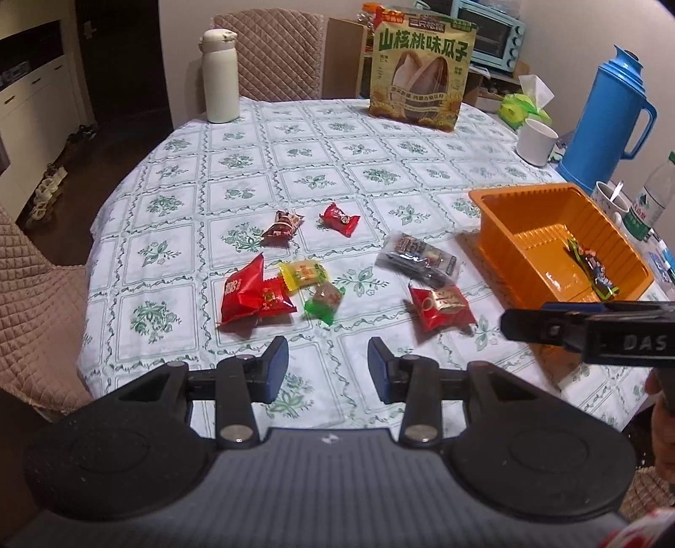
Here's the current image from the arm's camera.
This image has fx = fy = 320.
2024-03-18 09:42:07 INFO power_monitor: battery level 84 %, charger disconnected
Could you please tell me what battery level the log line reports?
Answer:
The log line reports a battery level of 84 %.
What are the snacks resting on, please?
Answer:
A table with a patterned cloth
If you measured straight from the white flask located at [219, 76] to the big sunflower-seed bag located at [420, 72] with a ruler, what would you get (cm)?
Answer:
37.0
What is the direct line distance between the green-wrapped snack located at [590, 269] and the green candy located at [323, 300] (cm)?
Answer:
38.1
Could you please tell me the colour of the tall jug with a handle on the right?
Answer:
Blue
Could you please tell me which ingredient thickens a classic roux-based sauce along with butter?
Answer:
Flour
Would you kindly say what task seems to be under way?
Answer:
Putting wrapped snacks into a container
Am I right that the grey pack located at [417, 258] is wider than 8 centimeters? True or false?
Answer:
false
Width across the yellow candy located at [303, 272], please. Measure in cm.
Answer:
2.7
